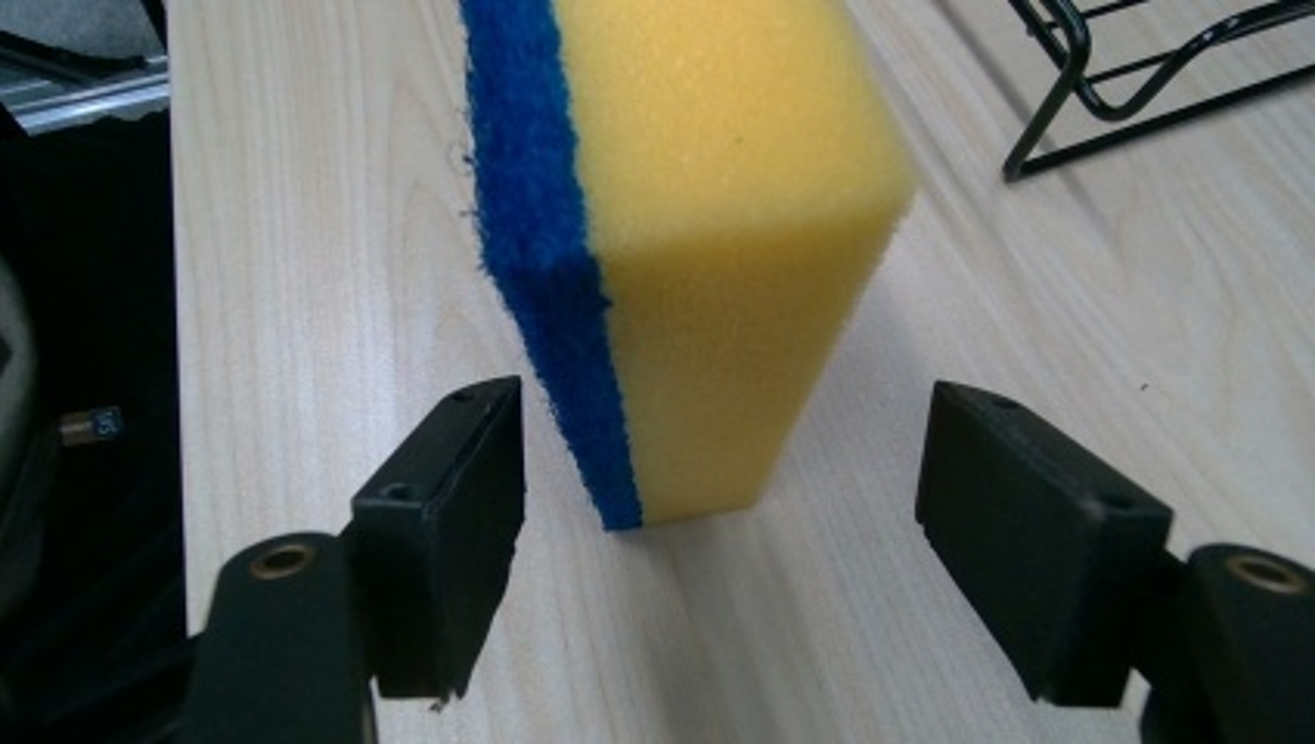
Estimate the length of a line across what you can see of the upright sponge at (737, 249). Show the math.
Real size ≈ 3.3 cm
Edge pixels: (487, 269), (889, 237)
Size in the image = √((889 − 487)² + (269 − 237)²) = 403 px
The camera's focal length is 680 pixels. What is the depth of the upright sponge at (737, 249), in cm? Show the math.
Distance = focal length × real size ÷ size in the image = 680 × 3.3 ÷ 403 = 5.6 cm
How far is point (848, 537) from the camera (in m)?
0.149
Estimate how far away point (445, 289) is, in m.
0.177
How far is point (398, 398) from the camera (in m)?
0.166
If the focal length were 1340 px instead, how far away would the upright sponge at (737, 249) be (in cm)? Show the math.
Distance = focal length × real size ÷ size in the image = 1340 × 3.3 ÷ 403 = 11.0 cm
